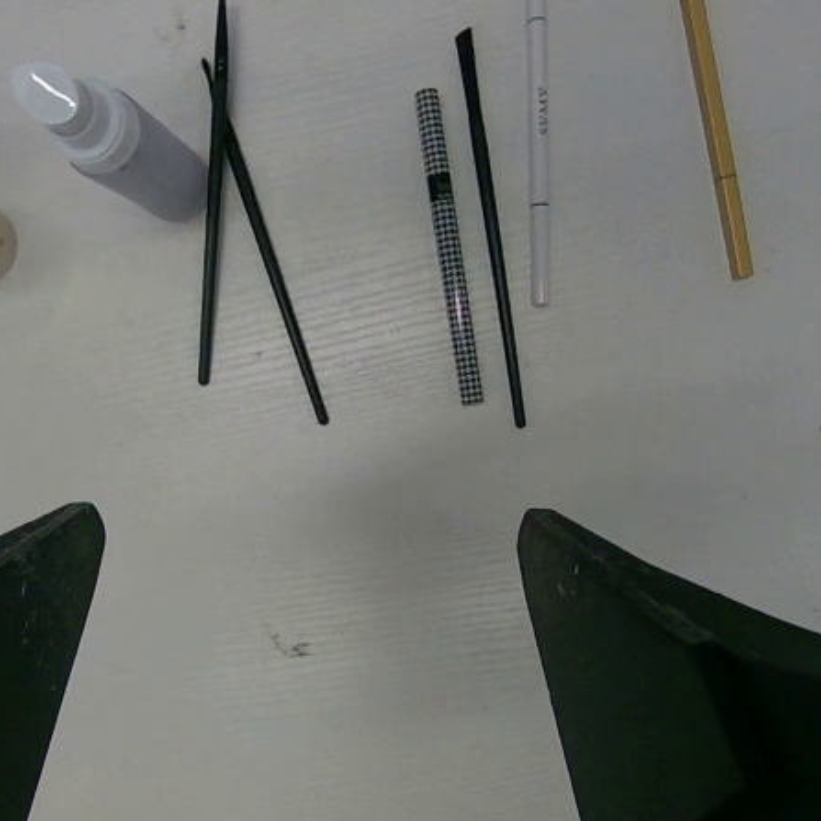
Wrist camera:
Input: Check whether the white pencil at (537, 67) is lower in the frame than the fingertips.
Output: no
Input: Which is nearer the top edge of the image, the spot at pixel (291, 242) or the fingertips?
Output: the spot at pixel (291, 242)
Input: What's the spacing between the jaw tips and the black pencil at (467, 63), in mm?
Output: 226
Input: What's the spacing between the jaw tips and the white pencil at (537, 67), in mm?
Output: 230
